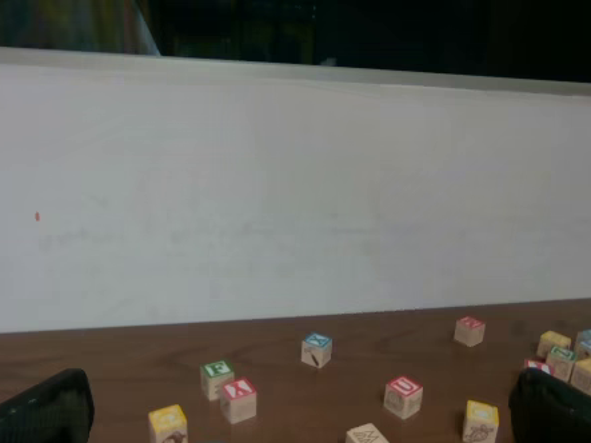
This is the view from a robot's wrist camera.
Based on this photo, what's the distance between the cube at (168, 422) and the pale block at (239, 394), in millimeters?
77 millimeters
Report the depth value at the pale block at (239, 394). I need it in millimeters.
455 millimeters
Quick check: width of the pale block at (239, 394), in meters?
0.042 meters
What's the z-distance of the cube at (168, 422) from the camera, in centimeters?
41.1 centimeters
